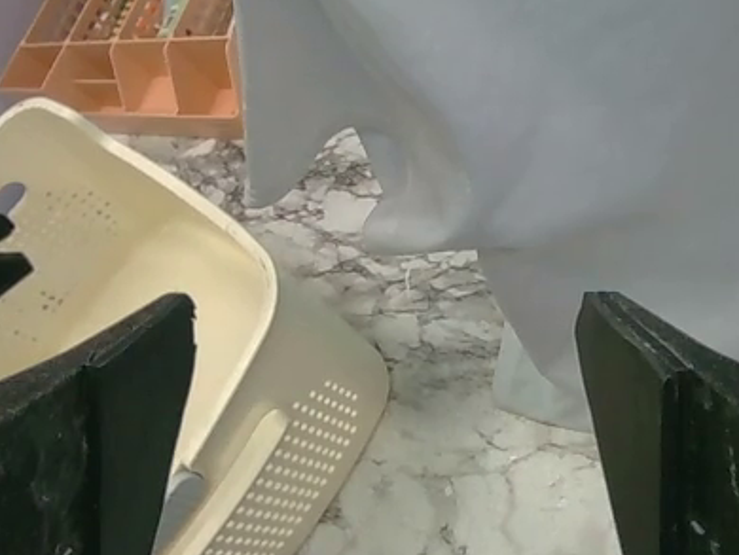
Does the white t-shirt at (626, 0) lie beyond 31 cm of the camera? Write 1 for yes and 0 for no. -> 0
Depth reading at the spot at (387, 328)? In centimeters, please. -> approximately 61.2 cm
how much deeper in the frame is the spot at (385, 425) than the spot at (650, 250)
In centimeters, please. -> approximately 19.9 cm
